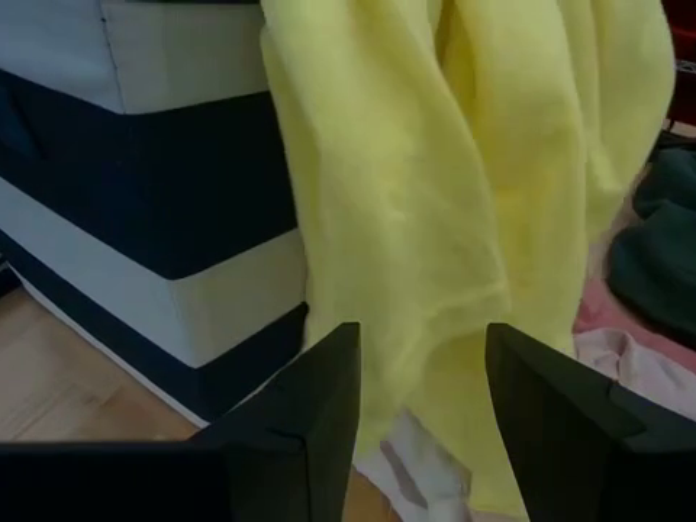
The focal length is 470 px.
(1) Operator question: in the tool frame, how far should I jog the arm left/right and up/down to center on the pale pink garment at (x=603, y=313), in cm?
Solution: It's 18.2cm to the right and 12.4cm down in the gripper's frame.
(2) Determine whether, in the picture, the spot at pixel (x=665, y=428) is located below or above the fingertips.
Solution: The spot at pixel (x=665, y=428) appears below the fingertips in the picture.
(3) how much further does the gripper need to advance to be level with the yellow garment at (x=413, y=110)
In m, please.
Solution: Roughly 0.020m.
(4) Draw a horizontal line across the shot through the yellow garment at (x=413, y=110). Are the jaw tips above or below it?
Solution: In the shot, the jaw tips are below the yellow garment at (x=413, y=110).
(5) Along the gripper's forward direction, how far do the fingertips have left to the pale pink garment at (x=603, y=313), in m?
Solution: I'd say 0.274m.
